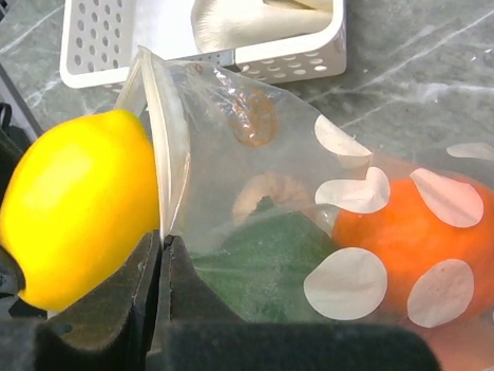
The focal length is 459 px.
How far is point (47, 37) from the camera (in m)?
0.49
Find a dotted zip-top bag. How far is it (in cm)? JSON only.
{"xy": [399, 252], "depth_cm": 16.7}
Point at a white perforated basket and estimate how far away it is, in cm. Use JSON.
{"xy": [104, 9], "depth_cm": 38.9}
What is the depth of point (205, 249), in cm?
14.8
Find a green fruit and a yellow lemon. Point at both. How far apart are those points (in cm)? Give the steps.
Green fruit: at (268, 252), depth ≈ 15.7 cm
Yellow lemon: at (78, 207), depth ≈ 16.8 cm
Offset in the image plane ≈ 6.9 cm
Depth offset = 16.8 − 15.7 = 1.1 cm
Straight-line distance = √(offset in the image plane² + depth offset²) = √(6.9² + 1.1²) = 7.0 cm
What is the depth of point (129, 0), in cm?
42.0
